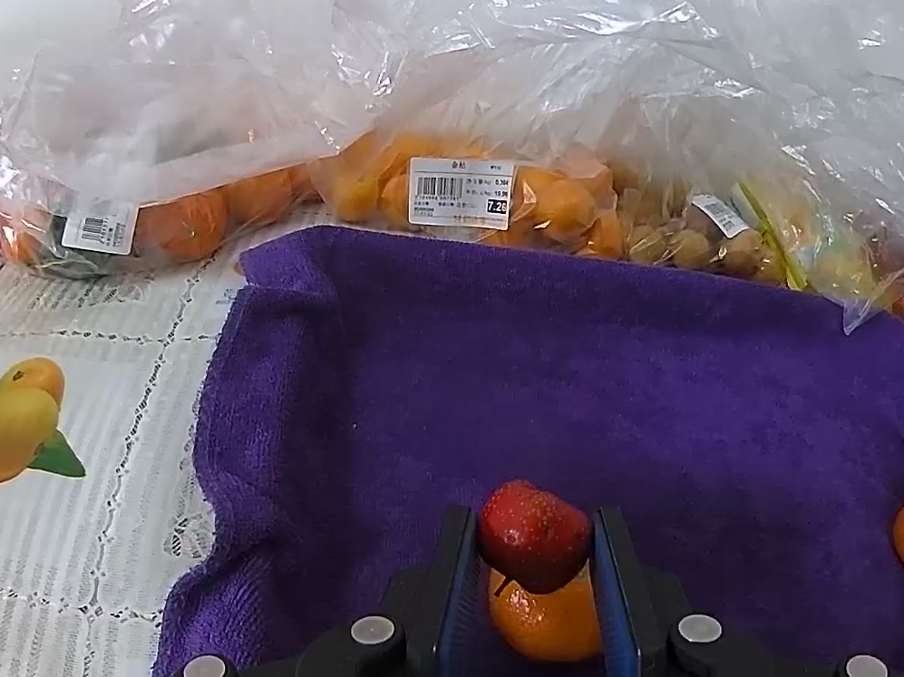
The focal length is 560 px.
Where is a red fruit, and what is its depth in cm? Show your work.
Pixel: (534, 536)
Endpoints: (484, 505), (581, 569)
Apparent size = sqrt((581 - 484)**2 + (569 - 505)**2) = 116 px
True size ~ 2.4 cm
Distance = focal length * true size / apparent size = 560 * 2.4 / 116 = 11.6 cm
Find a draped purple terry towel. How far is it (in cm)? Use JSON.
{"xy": [383, 380], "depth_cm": 20.8}
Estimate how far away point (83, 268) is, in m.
0.202
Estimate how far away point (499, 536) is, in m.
0.110
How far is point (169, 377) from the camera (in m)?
0.189
